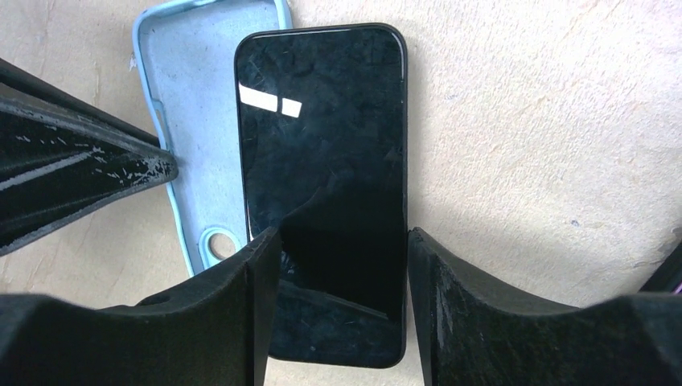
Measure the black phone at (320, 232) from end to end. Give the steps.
Physical span ≈ 14.4 cm
Opposite edges: (320, 28), (320, 363)
Span in pixels = 363 - 28 = 335 px
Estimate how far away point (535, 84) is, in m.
0.134
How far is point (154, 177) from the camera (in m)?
0.159
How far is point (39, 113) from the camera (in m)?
0.116
